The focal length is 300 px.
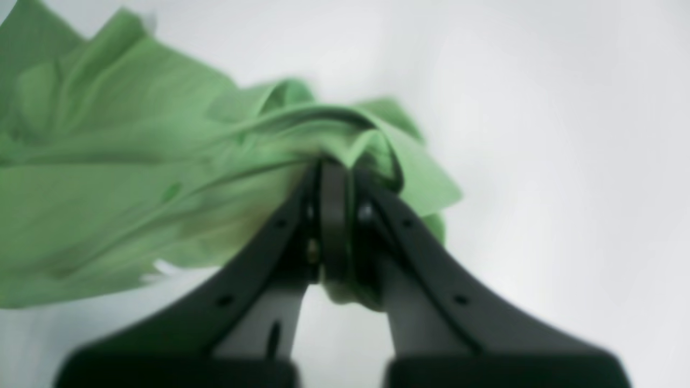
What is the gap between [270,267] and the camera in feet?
0.22

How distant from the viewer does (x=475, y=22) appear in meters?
0.27

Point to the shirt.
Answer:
(135, 188)

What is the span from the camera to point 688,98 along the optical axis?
0.25 m

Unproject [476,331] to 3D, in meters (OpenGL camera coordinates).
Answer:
(0.022, -0.023, -0.050)

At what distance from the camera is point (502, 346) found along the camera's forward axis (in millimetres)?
47

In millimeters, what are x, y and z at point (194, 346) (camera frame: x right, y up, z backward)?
(-24, -24, -47)

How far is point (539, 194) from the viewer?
23.9 centimetres

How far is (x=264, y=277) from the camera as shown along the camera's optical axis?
0.07m

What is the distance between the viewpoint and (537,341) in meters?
0.05

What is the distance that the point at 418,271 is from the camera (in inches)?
2.59
